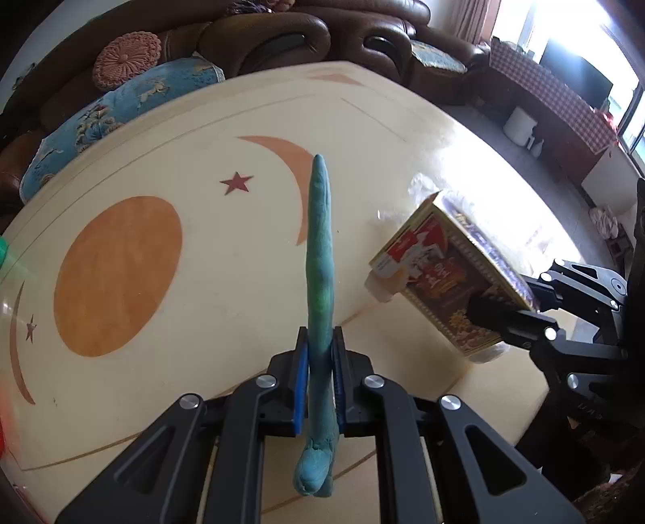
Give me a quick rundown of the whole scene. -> A gripper is holding a long blue-green roll over a pale table decorated with moons, stars and an orange disc. A patterned box sits on the table near a second black arm at the right. Behind are brown leather seats with cushions, and a bright window with a dark screen in front of it.
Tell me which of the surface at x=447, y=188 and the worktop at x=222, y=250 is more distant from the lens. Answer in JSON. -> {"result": "surface at x=447, y=188"}
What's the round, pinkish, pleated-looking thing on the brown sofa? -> A round cushion
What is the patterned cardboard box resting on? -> It is on the pale round table with the moon and star designs.
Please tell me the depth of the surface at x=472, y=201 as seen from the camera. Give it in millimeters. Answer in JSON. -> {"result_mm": 279}
